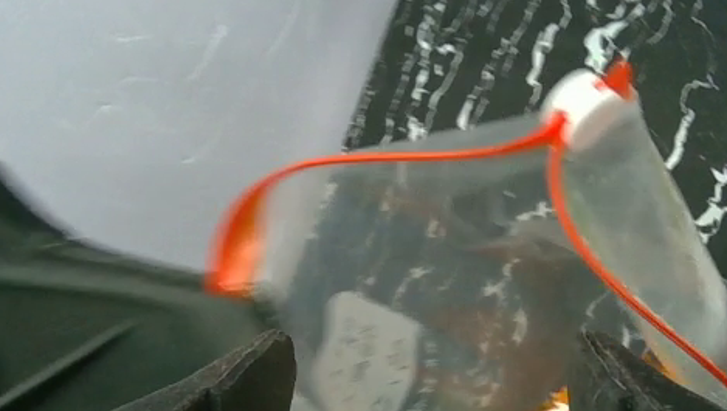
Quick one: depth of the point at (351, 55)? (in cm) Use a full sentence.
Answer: The point at (351, 55) appears at a camera distance of 70.3 cm.
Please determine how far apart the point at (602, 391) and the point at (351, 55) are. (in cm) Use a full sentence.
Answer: Taking depth into account, the point at (602, 391) and the point at (351, 55) are 62.5 cm apart.
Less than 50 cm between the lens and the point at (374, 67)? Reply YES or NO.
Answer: NO
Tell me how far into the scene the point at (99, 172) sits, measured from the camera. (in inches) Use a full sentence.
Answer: Seen from the camera, the point at (99, 172) lies at a depth of 23.5 in.
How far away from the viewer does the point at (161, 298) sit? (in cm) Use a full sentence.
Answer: From where the picture was taken, the point at (161, 298) is about 17.0 cm away.
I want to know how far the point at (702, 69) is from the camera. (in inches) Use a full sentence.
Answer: The camera sees the point at (702, 69) at a depth of 16.9 in.
